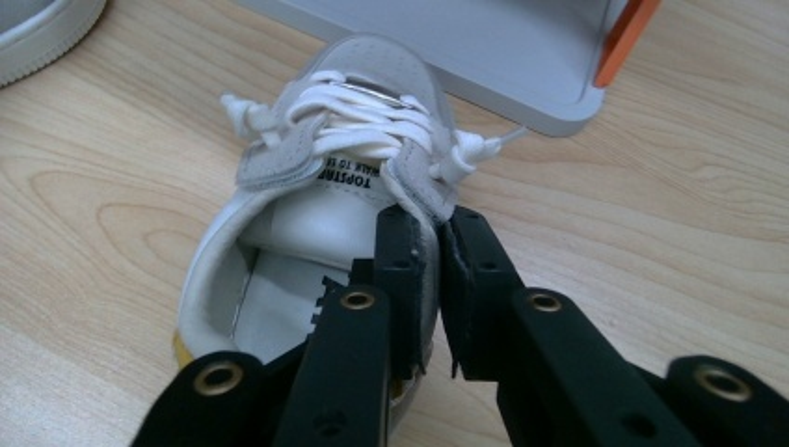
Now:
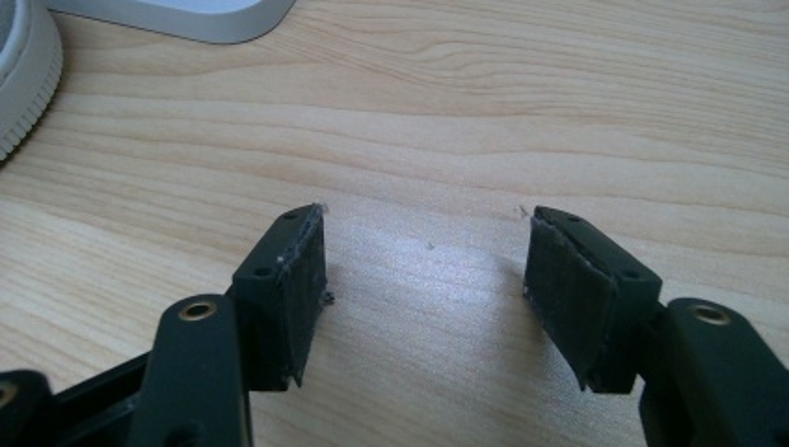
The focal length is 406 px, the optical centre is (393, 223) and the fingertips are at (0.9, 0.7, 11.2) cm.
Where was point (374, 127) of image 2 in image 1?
[678, 236]
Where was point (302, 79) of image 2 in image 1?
[617, 182]
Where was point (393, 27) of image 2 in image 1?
[671, 142]
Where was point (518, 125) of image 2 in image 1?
[774, 250]
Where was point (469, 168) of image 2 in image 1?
[748, 282]
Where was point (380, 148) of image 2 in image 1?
[685, 254]
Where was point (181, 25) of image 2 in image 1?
[527, 118]
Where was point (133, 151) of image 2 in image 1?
[515, 228]
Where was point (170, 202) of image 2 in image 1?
[553, 277]
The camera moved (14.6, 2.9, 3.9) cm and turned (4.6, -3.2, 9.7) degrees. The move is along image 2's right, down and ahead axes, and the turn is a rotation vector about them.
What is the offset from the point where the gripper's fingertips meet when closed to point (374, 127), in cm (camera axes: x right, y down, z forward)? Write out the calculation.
Same point in image 1: (678, 236)
Lens distortion: small
With the camera's turn undone = (678, 236) rotated by (-4.6, 3.2, -9.7) degrees = (714, 217)
Disparity in x = 714 - 374 = 340 px
Pixels from centre = 714 - 393 = 321 px
Depth = (focal length * move right - pixels from centre * move ahead) / disparity = (406 * 14.6 - 321 * 3.9) / 340 = (5927.6 - 1251.9) / 340 = 4675.7 / 340 = 13.8 cm
Right of the camera = (x - centre x) * depth / focal length = (374 - 393) * 13.8 / 406 = -0.6 cm
Down from the camera = (y - centre y) * depth / focal length = (127 - 223) * 13.8 / 406 = -3.3 cm
From the fingertips = (right, down, depth) - fingertips = (-0.6, -3.3, 13.8) - (0.9, 0.7, 11.2) = (-1.5, -4.0, 2.6) cm
Between the fingers? no
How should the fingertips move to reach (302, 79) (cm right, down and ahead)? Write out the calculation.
Same point in image 1: (617, 182)
Lens distortion: small
With the camera's turn undone = (617, 182) rotated by (-4.6, 3.2, -9.7) degrees = (638, 174)
Disparity in x = 638 - 302 = 336 px
Pixels from centre = 638 - 393 = 245 px
Depth = (focal length * move right - pixels from centre * move ahead) / disparity = (406 * 14.6 - 245 * 3.9) / 336 = (5927.6 - 955.5) / 336 = 4972.1 / 336 = 14.8 cm
Right of the camera = (x - centre x) * depth / focal length = (302 - 393) * 14.8 / 406 = -3.3 cm
Down from the camera = (y - centre y) * depth / focal length = (79 - 223) * 14.8 / 406 = -5.2 cm
From the fingertips = (right, down, depth) - fingertips = (-3.3, -5.2, 14.8) - (0.9, 0.7, 11.2) = (-4.2, -5.9, 3.6) cm
Between the fingers? no
